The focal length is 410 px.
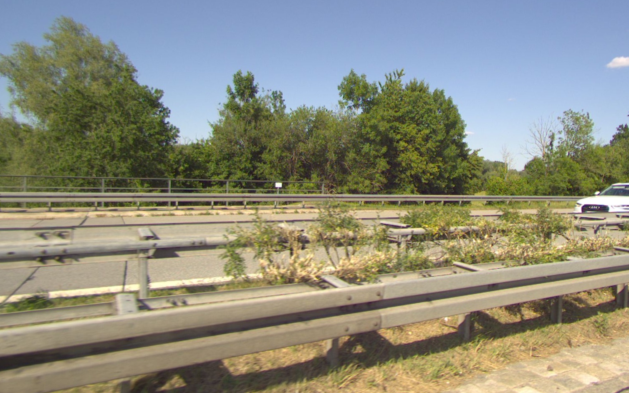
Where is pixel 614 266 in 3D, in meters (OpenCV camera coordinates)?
(3.10, 0.70, 4.04)

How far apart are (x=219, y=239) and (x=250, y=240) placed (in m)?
0.34

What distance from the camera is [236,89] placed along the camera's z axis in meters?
32.3

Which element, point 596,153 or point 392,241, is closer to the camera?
point 392,241

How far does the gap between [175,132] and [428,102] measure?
76.0ft

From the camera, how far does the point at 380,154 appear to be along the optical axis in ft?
110

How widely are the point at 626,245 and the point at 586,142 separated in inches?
2659

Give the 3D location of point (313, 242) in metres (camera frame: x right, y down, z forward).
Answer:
(0.00, 0.42, 3.91)

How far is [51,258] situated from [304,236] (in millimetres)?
2048

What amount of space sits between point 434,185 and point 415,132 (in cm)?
694

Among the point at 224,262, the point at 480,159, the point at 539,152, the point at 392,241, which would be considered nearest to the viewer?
the point at 224,262

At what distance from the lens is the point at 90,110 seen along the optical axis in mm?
23396

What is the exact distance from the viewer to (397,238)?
4.54 metres

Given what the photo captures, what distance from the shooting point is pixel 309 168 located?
107ft

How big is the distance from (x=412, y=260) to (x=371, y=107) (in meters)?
30.8

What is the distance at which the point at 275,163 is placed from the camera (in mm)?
33415

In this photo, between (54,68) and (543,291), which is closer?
(543,291)

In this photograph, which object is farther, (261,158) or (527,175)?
(527,175)

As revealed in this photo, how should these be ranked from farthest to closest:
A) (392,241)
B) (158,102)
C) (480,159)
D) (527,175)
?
(527,175)
(480,159)
(158,102)
(392,241)

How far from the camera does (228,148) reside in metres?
32.7

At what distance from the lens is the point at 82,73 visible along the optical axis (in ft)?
109

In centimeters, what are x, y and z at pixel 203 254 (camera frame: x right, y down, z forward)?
(-88, 44, 338)

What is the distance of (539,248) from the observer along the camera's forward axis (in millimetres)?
4267
